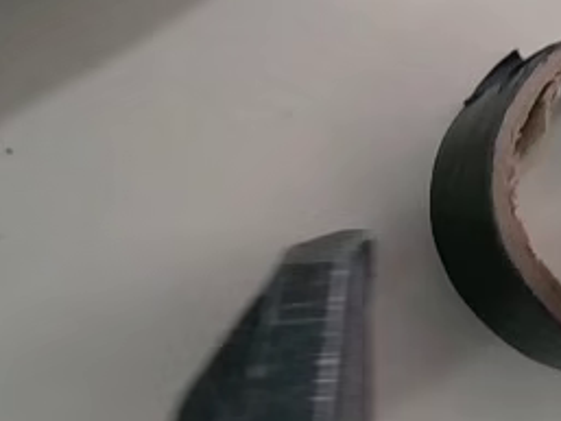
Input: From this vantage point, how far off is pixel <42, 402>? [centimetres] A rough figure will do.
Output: 10 centimetres.
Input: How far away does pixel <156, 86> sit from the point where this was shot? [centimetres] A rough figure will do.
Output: 11 centimetres.
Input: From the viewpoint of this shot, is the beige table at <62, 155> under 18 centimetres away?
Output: Yes.
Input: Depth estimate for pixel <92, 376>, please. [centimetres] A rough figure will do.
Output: 10 centimetres.
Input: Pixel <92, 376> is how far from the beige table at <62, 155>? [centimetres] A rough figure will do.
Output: 3 centimetres.
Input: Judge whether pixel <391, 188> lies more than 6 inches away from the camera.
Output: No.
